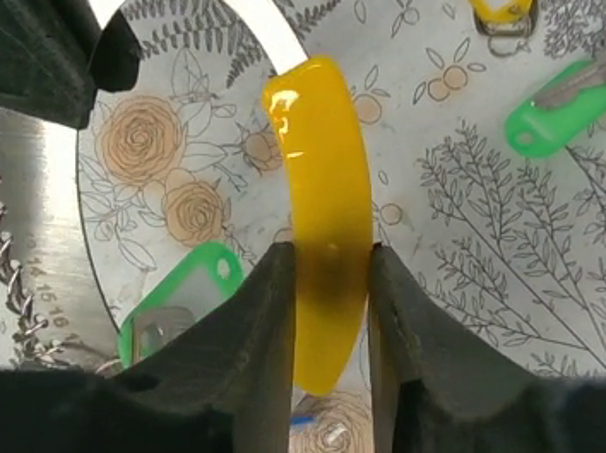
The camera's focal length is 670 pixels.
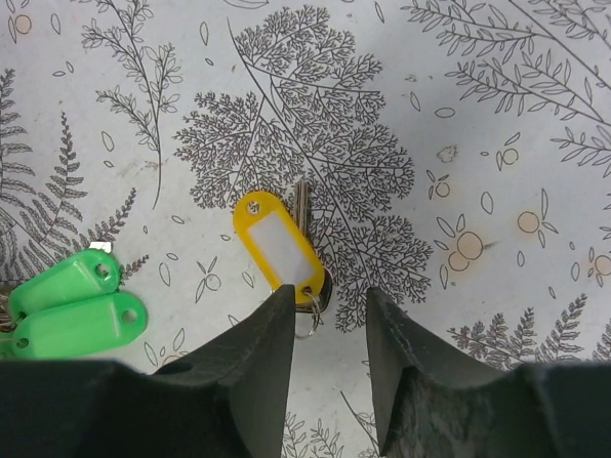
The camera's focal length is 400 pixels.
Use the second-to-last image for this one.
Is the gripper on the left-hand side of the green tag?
Yep.
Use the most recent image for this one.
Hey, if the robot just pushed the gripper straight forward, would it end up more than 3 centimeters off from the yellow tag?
Nope.
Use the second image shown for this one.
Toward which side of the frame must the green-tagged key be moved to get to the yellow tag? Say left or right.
right
